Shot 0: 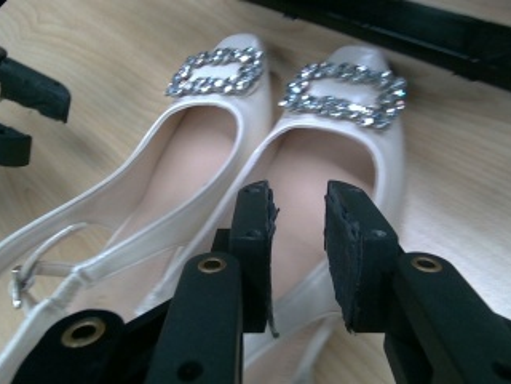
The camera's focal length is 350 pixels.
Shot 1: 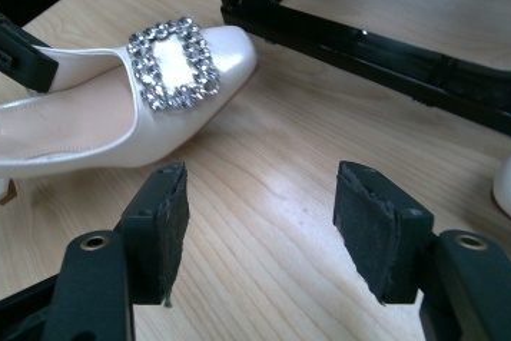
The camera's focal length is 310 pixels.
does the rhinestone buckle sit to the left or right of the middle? left
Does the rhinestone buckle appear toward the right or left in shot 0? right
